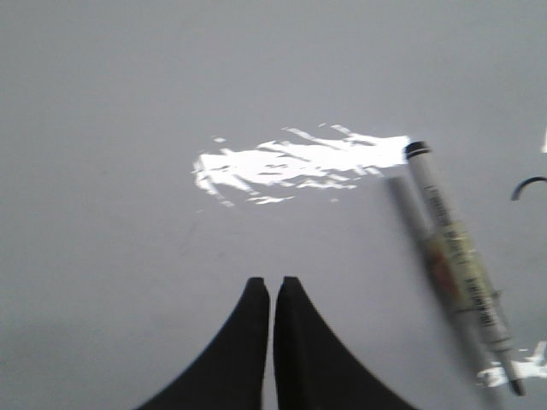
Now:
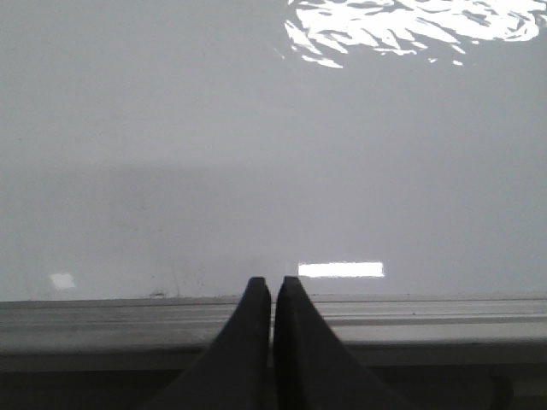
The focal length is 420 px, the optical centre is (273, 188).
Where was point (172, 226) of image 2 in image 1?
out of view
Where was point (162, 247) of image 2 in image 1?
out of view
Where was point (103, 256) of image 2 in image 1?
out of view
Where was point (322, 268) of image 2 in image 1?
out of view
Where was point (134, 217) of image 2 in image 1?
out of view
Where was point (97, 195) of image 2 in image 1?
out of view
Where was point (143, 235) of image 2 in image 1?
out of view
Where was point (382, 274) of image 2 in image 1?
out of view
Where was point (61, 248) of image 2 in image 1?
out of view
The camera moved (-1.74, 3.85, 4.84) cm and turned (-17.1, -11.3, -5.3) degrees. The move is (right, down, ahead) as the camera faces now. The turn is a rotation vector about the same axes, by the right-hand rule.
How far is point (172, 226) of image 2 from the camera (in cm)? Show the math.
Match in image 1: out of view, so can't triangulate
Depth ≈ 17.1 cm
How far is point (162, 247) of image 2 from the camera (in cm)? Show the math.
Match in image 1: out of view, so can't triangulate
Depth ≈ 17.0 cm
